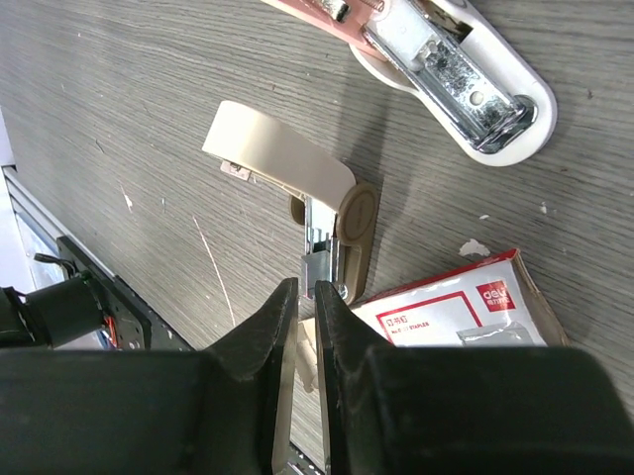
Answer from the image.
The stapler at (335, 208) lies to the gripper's right.
